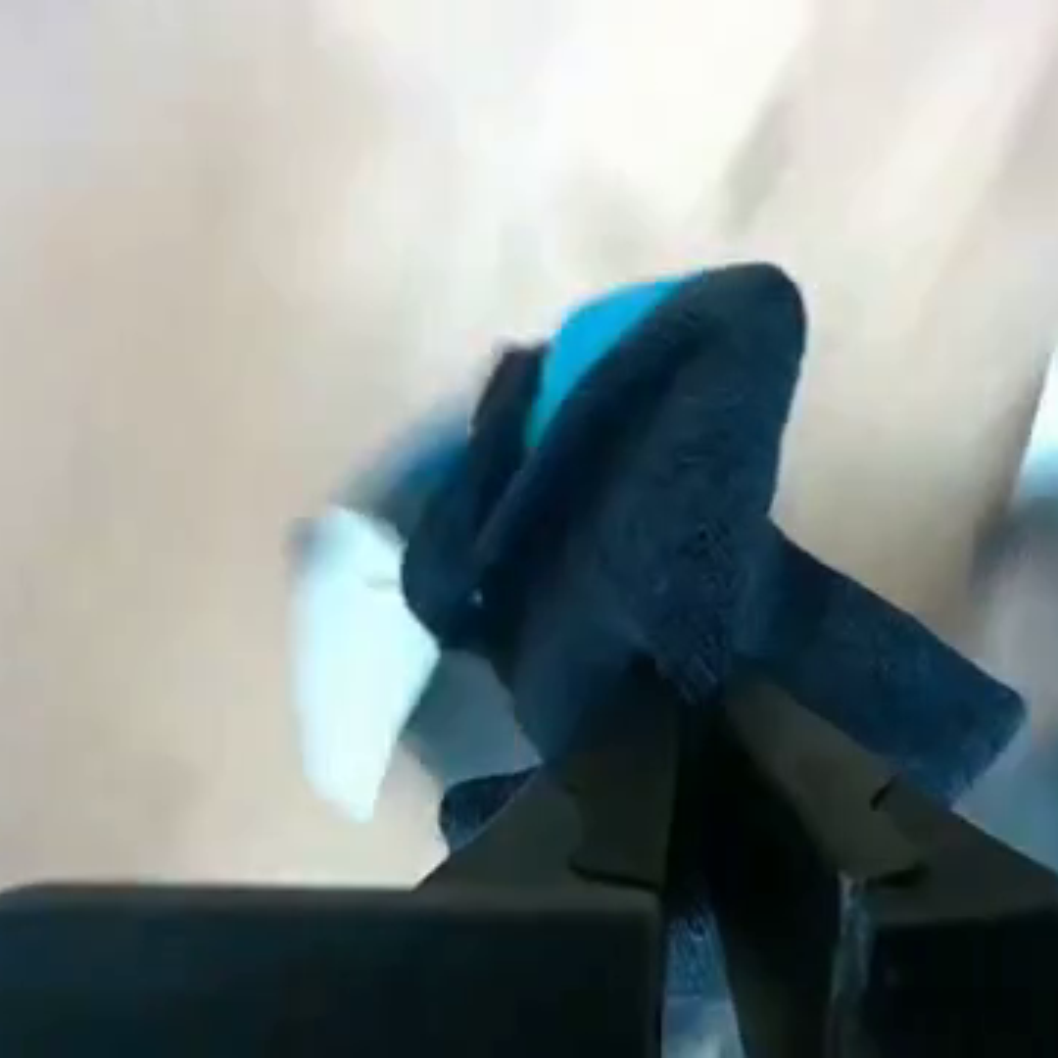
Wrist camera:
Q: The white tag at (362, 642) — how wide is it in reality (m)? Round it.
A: 0.03
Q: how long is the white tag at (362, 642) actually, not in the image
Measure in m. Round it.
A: 0.06
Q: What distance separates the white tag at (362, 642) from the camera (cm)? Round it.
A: 19
